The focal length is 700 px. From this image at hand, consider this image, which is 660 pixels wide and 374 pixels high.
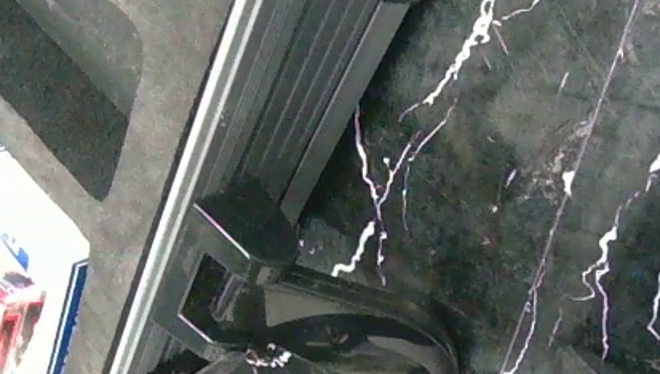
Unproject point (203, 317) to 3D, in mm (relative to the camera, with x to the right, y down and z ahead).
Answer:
(-26, 27, 146)

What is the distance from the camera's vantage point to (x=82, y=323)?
0.163 metres

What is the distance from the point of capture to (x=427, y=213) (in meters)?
0.160

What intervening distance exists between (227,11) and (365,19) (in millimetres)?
29

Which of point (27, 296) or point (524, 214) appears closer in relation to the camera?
point (524, 214)

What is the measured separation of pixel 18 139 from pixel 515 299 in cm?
11.3

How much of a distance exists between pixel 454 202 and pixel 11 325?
111mm

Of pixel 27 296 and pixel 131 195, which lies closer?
pixel 131 195

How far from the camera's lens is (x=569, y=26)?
128mm

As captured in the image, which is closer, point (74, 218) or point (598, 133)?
point (598, 133)

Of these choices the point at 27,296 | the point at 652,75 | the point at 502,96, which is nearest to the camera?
the point at 652,75

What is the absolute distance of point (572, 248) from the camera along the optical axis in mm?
138

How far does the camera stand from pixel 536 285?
0.477 ft

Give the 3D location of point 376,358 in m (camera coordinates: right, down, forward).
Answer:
(0.010, 0.037, 0.148)

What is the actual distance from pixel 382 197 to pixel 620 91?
6.3 centimetres

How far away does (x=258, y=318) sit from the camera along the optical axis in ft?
0.470

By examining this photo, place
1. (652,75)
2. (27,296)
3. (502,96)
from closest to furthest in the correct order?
(652,75) < (502,96) < (27,296)

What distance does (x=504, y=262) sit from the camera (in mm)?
150

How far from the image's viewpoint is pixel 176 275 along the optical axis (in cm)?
14.0

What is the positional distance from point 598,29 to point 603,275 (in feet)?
0.157

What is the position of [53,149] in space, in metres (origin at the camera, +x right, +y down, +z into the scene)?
(-0.057, -0.007, 0.154)

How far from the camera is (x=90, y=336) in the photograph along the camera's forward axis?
0.162m
